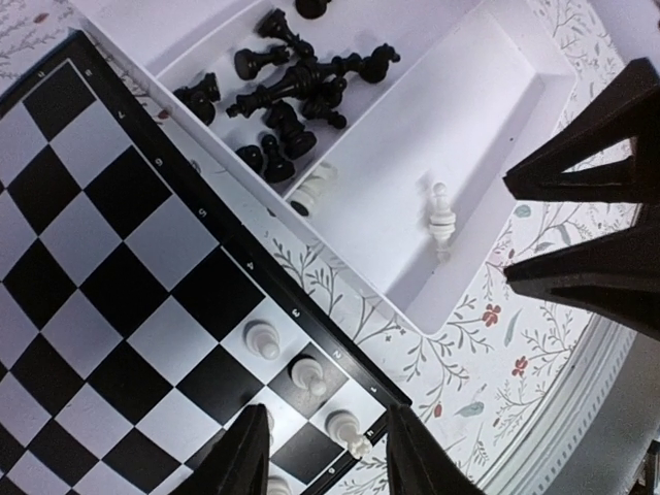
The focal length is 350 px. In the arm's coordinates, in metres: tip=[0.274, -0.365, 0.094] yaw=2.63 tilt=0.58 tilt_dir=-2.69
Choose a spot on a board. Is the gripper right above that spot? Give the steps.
Board: at (136, 283)
Going straight down, the gripper lands at: (276, 353)
Offset right in the picture ≈ -0.064 m
Offset up in the picture ≈ 0.035 m
Picture right, in the arm's axes = (cos(yaw), sin(yaw)) = (cos(2.63), sin(2.63)) = (-0.872, 0.490)
Picture up, in the arm's axes = (-sin(yaw), cos(yaw)) = (-0.490, -0.872)
Move = offset right × picture right + offset up × picture up = -0.064 × (-0.872, 0.490) + 0.035 × (-0.490, -0.872) = (0.039, -0.062) m
Target = tip + move = (0.274, -0.365) + (0.039, -0.062) = (0.313, -0.427) m
Length of the move = √(0.039² + (-0.062)²) = 0.073 m
Lined up (within 0.02 m)? 0.073 ≥ 0.02, so no
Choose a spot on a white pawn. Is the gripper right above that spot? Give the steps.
White pawn: at (262, 337)
Going straight down, the gripper lands at: (276, 353)
Offset right in the picture ≈ -0.007 m
Offset up in the picture ≈ 0.008 m
Picture right, in the arm's axes = (cos(yaw), sin(yaw)) = (cos(2.63), sin(2.63)) = (-0.872, 0.490)
Picture up, in the arm's axes = (-sin(yaw), cos(yaw)) = (-0.490, -0.872)
Move = offset right × picture right + offset up × picture up = -0.007 × (-0.872, 0.490) + 0.008 × (-0.490, -0.872) = (0.002, -0.010) m
Target = tip + move = (0.274, -0.365) + (0.002, -0.010) = (0.276, -0.375) m
Length of the move = √(0.002² + (-0.010)²) = 0.010 m
Lined up (within 0.02 m)? 0.010 < 0.02, so yes
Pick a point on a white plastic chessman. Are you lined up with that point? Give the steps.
White plastic chessman: at (342, 427)
Going straight down, the gripper lands at: (276, 353)
Offset right in the picture ≈ 0.031 m
Offset up in the picture ≈ -0.042 m
Picture right, in the arm's axes = (cos(yaw), sin(yaw)) = (cos(2.63), sin(2.63)) = (-0.872, 0.490)
Picture up, in the arm's axes = (-sin(yaw), cos(yaw)) = (-0.490, -0.872)
Move = offset right × picture right + offset up × picture up = 0.031 × (-0.872, 0.490) + (-0.042) × (-0.490, -0.872) = (-0.006, 0.052) m
Target = tip + move = (0.274, -0.365) + (-0.006, 0.052) = (0.268, -0.313) m
Length of the move = √((-0.006)² + 0.052²) = 0.052 m
Lined up (within 0.02 m)? 0.052 ≥ 0.02, so no
